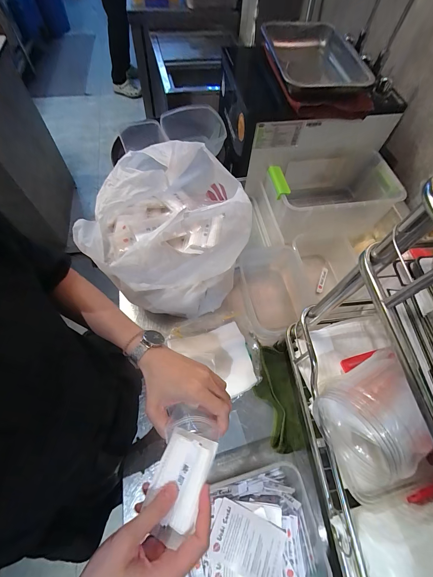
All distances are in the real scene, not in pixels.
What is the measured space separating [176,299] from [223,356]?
0.508ft

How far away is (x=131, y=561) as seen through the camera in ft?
0.76

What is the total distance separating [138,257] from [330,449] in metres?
0.38

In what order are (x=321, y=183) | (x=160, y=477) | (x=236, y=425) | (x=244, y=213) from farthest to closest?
1. (x=321, y=183)
2. (x=236, y=425)
3. (x=244, y=213)
4. (x=160, y=477)

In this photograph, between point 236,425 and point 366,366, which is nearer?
point 366,366

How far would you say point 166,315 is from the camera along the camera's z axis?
59.0cm

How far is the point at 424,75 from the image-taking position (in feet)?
2.05

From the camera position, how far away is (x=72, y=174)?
6.310ft

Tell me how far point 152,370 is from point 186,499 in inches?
5.58

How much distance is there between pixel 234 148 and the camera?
80.4 centimetres

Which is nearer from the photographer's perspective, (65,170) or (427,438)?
(427,438)

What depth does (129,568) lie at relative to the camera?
22.6 centimetres

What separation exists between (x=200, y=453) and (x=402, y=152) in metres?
1.02

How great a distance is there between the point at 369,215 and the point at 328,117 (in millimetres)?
264

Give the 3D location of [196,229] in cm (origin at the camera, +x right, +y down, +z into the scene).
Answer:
(-4.0, -11.9, 52.0)

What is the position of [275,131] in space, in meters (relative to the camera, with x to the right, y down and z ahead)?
(0.145, -0.384, 0.626)

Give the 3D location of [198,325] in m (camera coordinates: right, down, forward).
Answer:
(-0.041, 0.084, 0.583)

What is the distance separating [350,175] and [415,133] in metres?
0.23

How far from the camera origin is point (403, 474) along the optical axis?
0.29m

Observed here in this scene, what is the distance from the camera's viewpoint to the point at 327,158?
28.04 inches

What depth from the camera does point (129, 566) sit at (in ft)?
0.74

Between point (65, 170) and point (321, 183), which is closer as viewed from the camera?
point (321, 183)

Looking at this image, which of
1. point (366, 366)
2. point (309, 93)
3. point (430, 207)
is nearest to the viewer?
point (430, 207)
